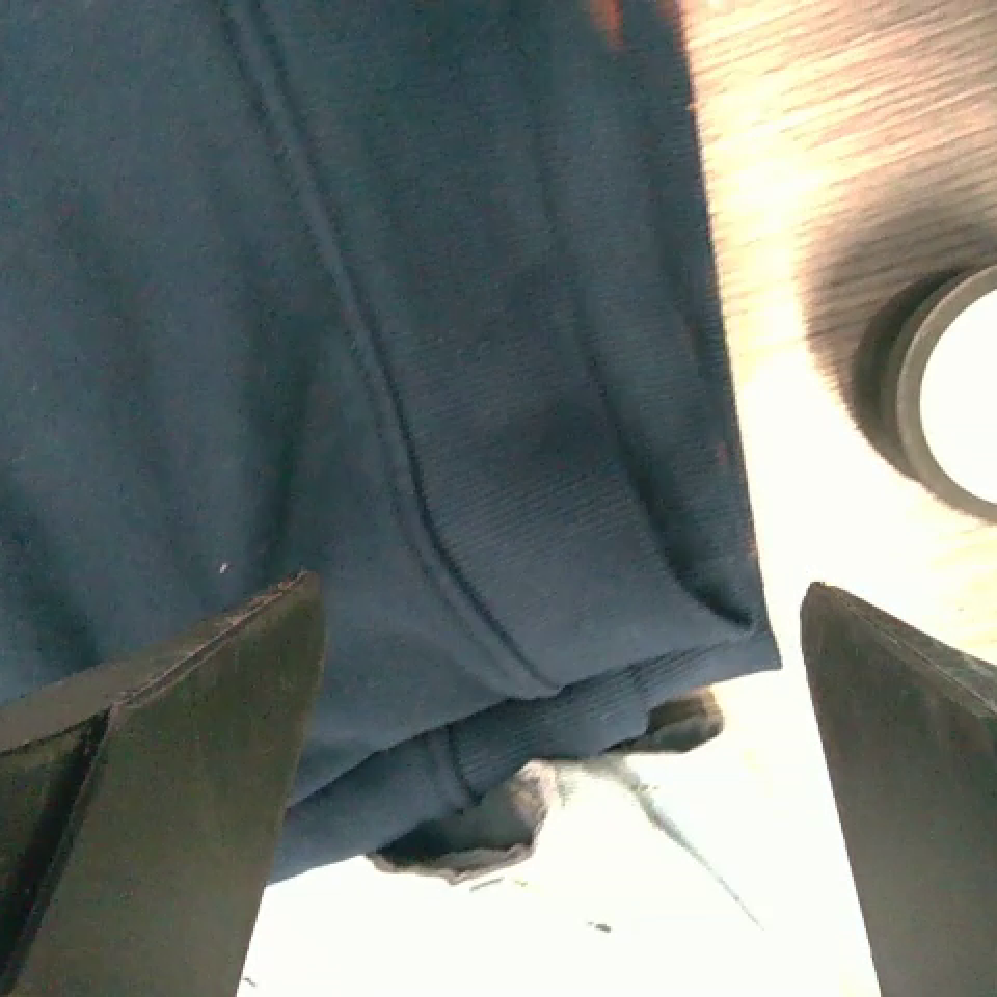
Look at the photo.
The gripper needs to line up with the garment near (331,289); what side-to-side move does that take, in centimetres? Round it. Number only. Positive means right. -6
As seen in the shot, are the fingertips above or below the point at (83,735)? above
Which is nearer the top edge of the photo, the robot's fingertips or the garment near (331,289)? the garment near (331,289)
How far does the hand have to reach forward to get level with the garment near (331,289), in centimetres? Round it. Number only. 8
